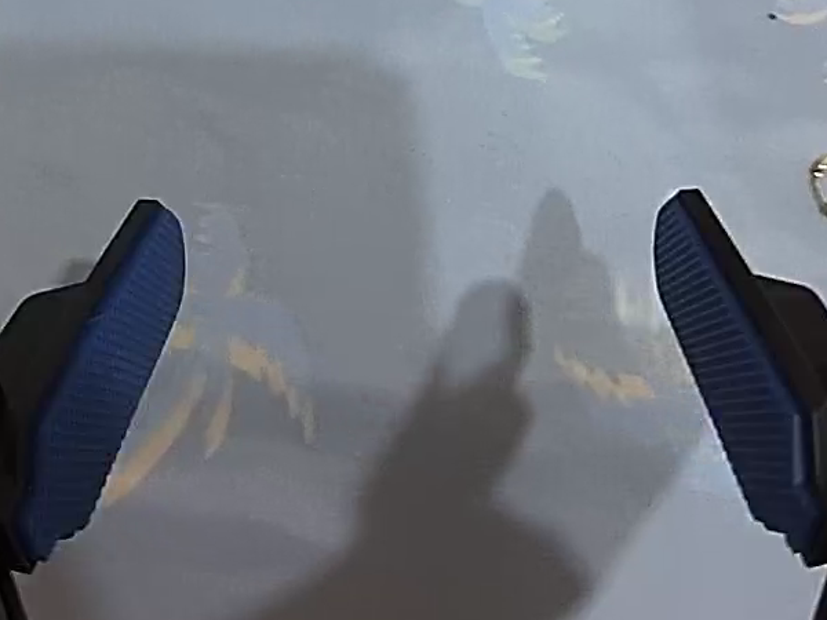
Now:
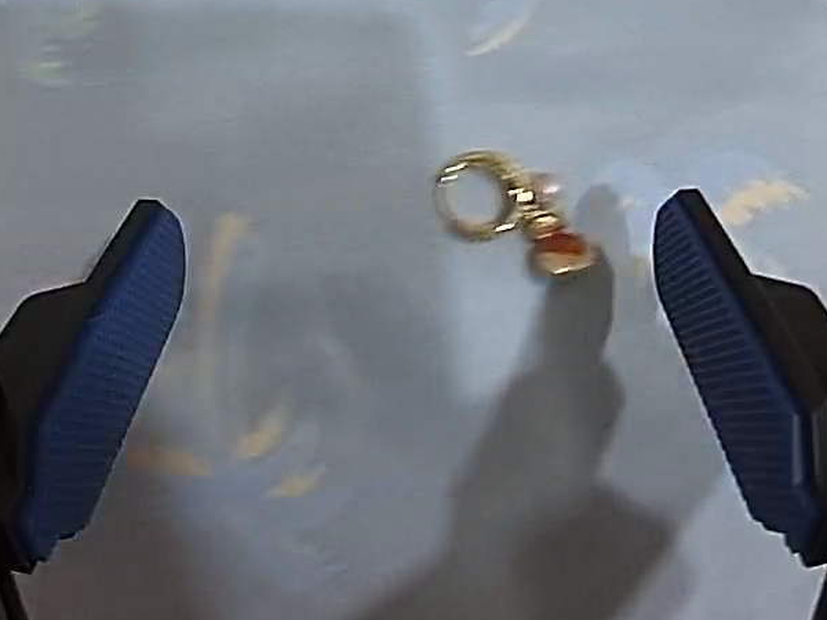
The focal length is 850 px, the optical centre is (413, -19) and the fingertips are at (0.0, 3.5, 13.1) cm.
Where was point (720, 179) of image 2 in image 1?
out of view
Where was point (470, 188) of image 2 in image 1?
out of view
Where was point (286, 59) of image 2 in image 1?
[701, 74]
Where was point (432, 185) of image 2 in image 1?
[809, 176]
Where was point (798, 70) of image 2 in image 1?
out of view
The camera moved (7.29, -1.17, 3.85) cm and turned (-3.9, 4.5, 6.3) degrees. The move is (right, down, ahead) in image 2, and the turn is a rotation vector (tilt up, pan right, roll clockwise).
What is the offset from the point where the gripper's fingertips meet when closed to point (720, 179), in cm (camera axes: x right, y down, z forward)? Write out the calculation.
Match in image 1: out of view, so can't triangulate
Depth by eye ≈ 14.5 cm
Right of the camera ≈ 5.6 cm
Down from the camera ≈ 3.6 cm
Offset = (right, down, depth) − fingertips = (5.6, 3.6, 14.5) − (0.0, 3.5, 13.1) = (5.6, 0.1, 1.4) cm
Between the fingers? no
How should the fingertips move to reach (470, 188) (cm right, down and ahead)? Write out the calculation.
Match in image 1: out of view, so can't triangulate
Depth by eye ≈ 13.8 cm
Right of the camera = (x − centre x) × depth / focal length = (470 − 413) × 13.8 / 850 = 0.9 cm
Down from the camera = (y − centre y) × depth / focal length = (188 − (-19)) × 13.8 / 850 = 3.4 cm
Offset = (right, down, depth) − fingertips = (0.9, 3.4, 13.8) − (0.0, 3.5, 13.1) = (0.9, -0.1, 0.7) cm
Between the fingers? maybe
